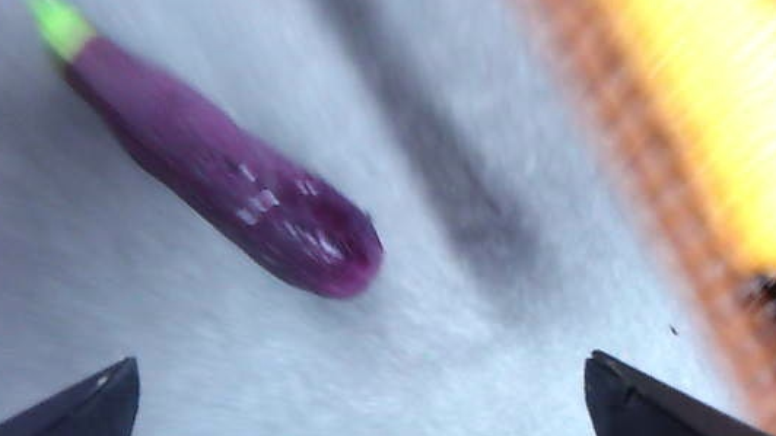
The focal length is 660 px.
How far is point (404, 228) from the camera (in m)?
0.31
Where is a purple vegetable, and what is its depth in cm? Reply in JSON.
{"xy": [280, 212], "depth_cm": 24.7}
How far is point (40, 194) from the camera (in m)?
0.26
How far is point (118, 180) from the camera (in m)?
0.27
